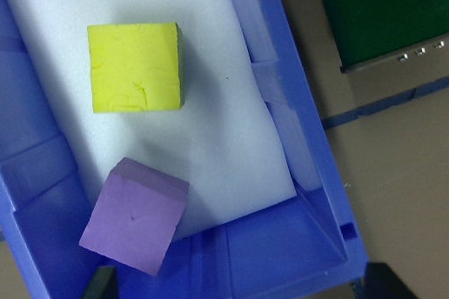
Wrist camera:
the purple cube real width (millimeters): 59
the yellow cube camera depth (millimeters): 276
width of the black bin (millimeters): no black bin visible
depth of the blue bin @ <291, 209> (millimeters): 337
